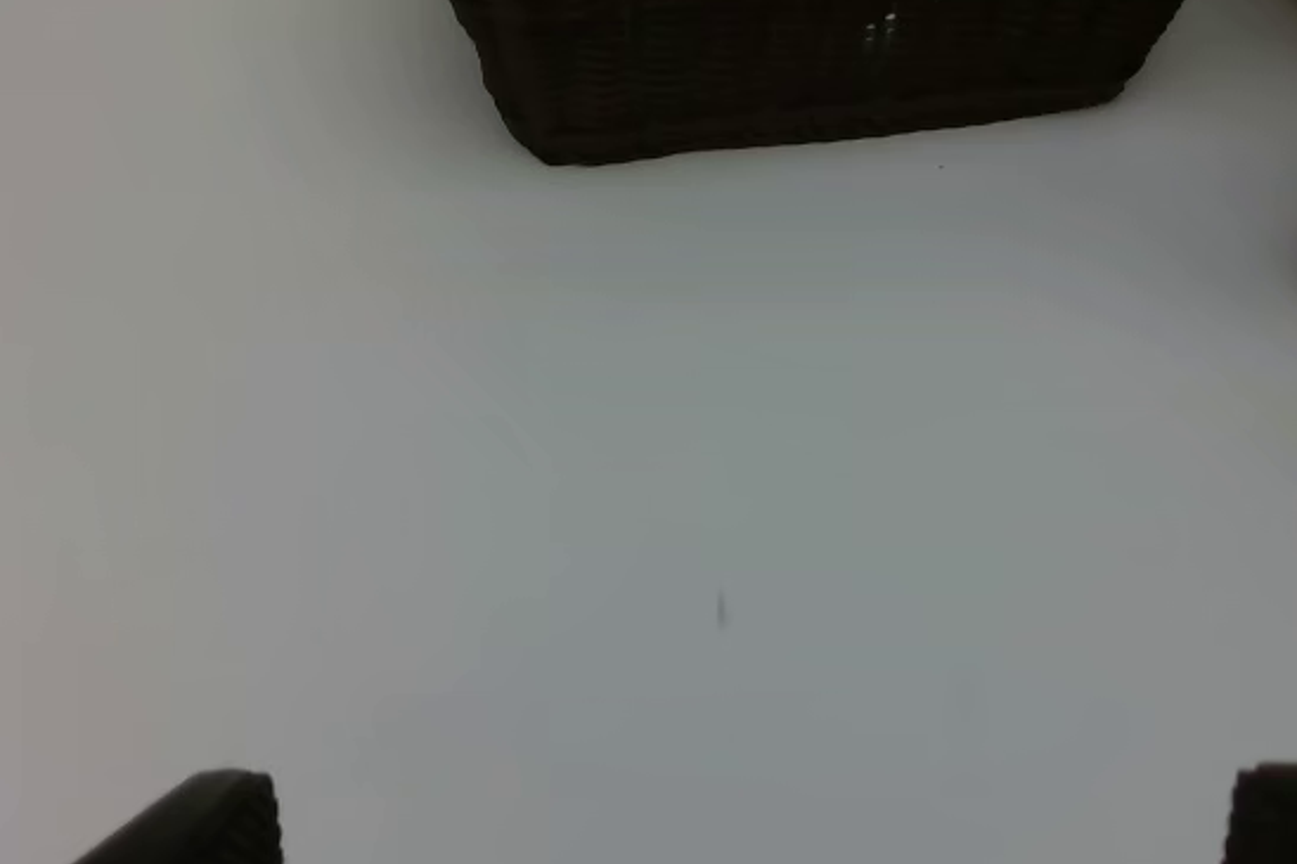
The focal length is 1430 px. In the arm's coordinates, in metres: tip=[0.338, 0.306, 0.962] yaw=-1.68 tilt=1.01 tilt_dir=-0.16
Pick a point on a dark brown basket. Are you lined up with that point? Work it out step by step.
Dark brown basket: pixel (808, 13)
Spot straight below the gripper: below the picture
Error right in the picture ≈ 0.046 m
Error up in the picture ≈ 0.352 m
Picture right, in the arm's axes = (cos(yaw), sin(yaw)) = (cos(-1.68), sin(-1.68)) = (-0.109, -0.994)
Picture up, in the arm's axes = (-sin(yaw), cos(yaw)) = (0.994, -0.109)
Move = error right * picture right + error up * picture up = 0.046 * (-0.109, -0.994) + 0.352 * (0.994, -0.109) = (0.345, -0.084) m
Target = tip + move = (0.338, 0.306) + (0.345, -0.084) = (0.683, 0.222) m
Length of the move = sqrt(0.345^2 + (-0.084)^2) = 0.355 m
Lined up (within 0.02 m)? 0.355 >= 0.02, so no
